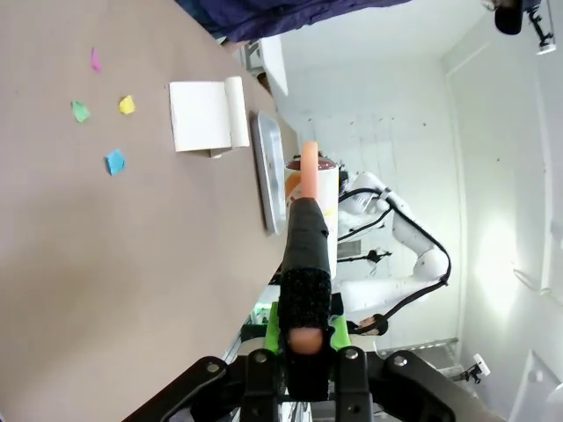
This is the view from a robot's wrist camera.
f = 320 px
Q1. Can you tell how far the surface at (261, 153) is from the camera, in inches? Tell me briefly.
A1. 33.4 in.

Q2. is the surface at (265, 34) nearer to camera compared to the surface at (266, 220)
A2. yes

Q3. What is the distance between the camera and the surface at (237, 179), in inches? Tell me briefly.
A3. About 27.3 in.

